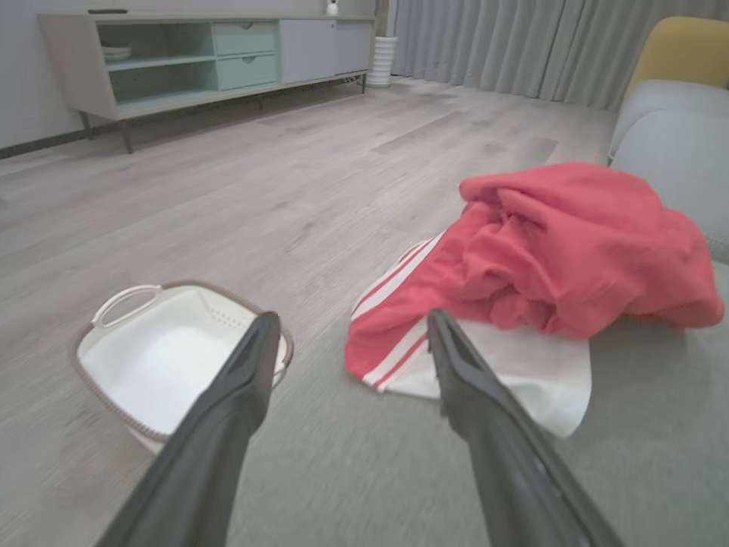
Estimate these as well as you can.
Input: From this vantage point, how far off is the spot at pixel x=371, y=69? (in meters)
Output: 3.099 meters
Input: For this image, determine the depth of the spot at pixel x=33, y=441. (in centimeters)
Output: 54.3 centimeters
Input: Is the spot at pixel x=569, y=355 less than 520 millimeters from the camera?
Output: yes
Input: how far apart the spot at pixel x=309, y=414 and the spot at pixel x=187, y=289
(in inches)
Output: 19.8 inches
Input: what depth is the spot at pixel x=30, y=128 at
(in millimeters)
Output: 1518 millimeters
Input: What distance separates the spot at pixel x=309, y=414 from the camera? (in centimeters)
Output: 22.5 centimeters
